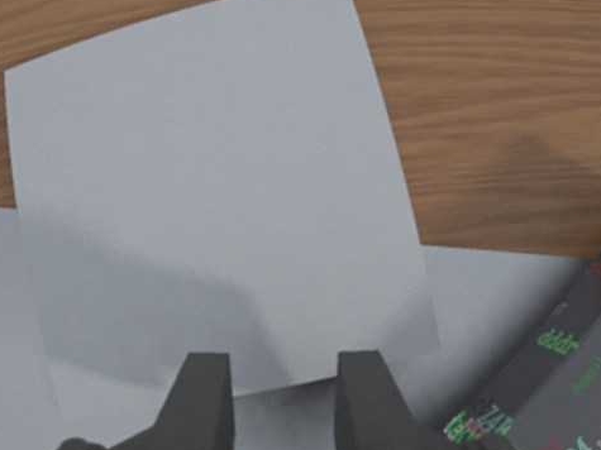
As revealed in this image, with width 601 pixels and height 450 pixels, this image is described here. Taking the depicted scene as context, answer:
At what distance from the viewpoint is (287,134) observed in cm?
11.5

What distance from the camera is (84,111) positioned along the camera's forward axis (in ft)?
0.379

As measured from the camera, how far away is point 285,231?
0.114 meters

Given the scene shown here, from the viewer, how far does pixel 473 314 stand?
11.6cm

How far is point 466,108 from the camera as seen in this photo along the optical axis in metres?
0.120

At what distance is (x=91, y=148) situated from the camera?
115 millimetres

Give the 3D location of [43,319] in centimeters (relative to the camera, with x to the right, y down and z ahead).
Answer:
(-6.8, 2.5, 11.3)

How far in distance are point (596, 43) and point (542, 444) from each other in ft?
0.376

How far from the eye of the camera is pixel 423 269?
4.45 inches

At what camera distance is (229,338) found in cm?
11.2

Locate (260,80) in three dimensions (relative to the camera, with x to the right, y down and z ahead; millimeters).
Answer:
(-10, -36, 116)
